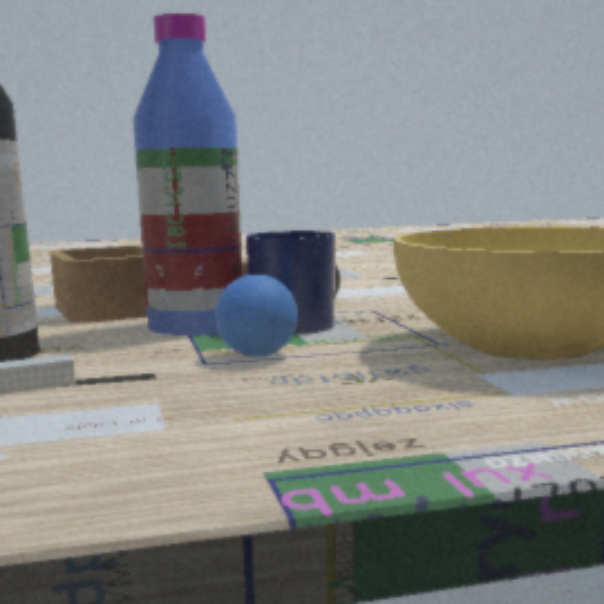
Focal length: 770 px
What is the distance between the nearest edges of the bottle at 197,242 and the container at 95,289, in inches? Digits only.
0.6
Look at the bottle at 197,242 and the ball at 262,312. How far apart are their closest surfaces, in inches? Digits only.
1.8
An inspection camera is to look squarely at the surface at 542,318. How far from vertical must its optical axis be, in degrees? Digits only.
54
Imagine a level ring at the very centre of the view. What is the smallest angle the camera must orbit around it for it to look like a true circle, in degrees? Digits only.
80
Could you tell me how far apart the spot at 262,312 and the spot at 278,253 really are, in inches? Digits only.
3.0
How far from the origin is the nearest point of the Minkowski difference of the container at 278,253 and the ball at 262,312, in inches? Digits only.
1.3
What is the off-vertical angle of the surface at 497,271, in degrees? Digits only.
7
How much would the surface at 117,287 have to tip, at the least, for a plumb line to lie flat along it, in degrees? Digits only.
0
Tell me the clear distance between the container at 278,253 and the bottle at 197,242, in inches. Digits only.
0.2
